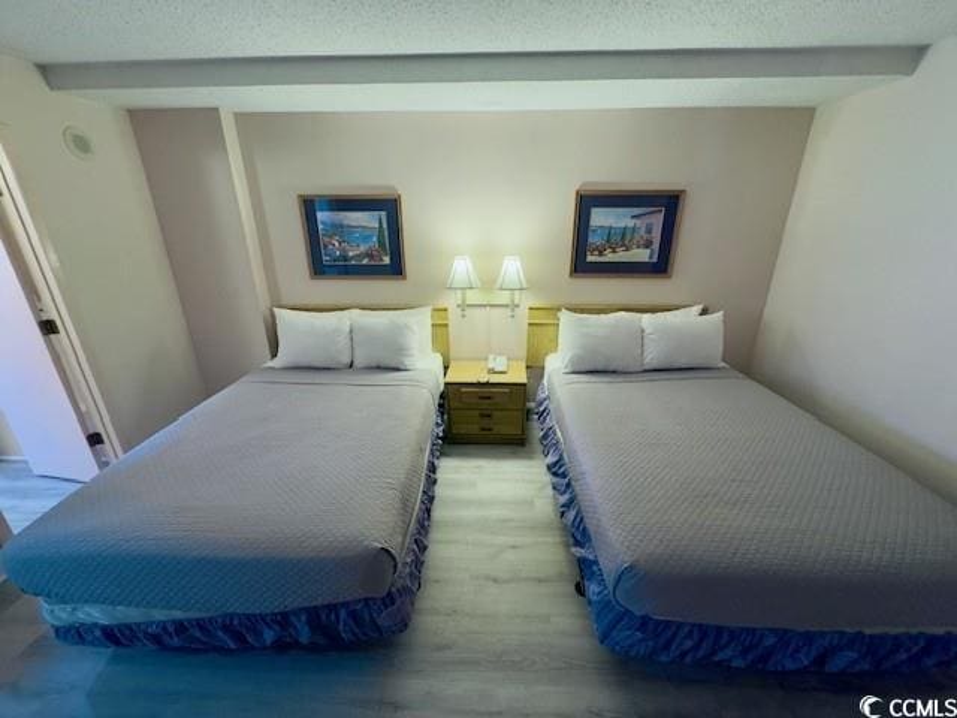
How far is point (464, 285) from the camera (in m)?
2.348
